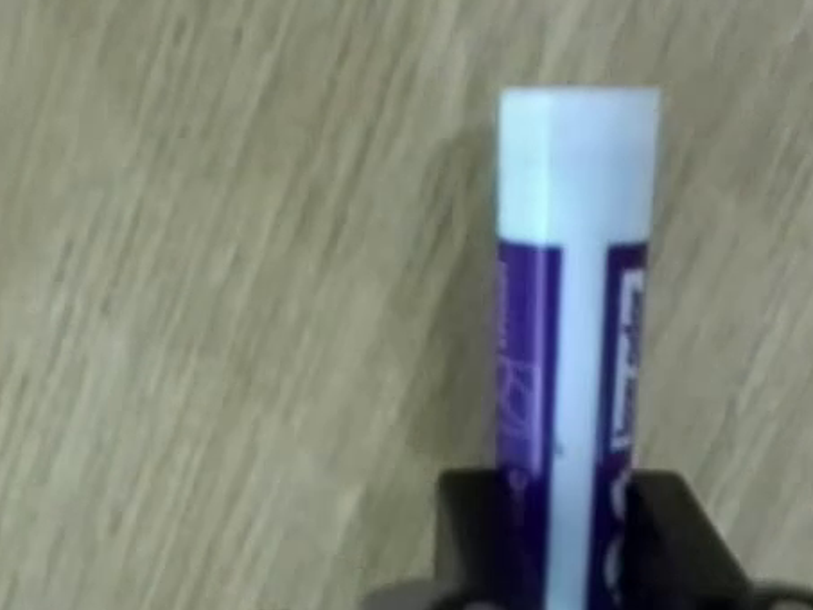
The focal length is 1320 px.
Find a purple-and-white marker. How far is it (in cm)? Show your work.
Location: (575, 130)
Edges: (497, 389), (633, 397)
Span in the image = √((633 - 497)² + (397 - 389)²) = 136 px
True span ≈ 1.6 cm
Distance = focal length × true span / span in the image = 1320 × 1.6 / 136 = 15.5 cm
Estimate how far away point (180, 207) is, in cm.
17.2
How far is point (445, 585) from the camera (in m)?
0.144
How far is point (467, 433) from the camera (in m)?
0.183
